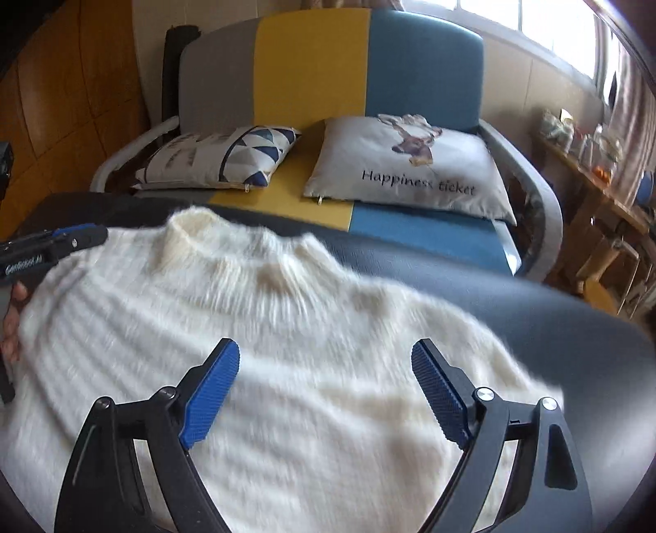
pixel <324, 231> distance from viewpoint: 23.5 cm
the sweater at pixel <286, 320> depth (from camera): 16.0 cm
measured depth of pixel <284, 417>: 10.7 cm
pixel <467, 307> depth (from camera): 17.2 cm
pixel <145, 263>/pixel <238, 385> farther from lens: pixel <145, 263>
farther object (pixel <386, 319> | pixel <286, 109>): pixel <286, 109>
